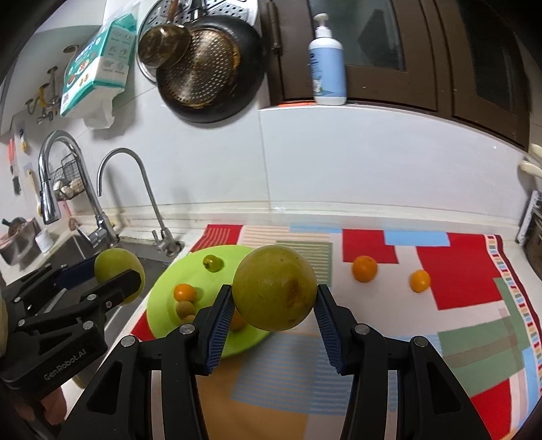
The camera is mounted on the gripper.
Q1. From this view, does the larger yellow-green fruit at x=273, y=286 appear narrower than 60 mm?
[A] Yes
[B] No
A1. A

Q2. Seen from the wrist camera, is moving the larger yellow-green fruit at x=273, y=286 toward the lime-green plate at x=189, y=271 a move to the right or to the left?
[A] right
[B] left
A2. B

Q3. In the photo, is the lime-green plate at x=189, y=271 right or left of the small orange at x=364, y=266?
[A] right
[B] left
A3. B

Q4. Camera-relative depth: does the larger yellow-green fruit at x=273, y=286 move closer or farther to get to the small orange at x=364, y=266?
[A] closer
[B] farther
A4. B

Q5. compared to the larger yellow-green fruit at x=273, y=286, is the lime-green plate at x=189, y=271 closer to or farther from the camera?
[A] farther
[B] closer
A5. A

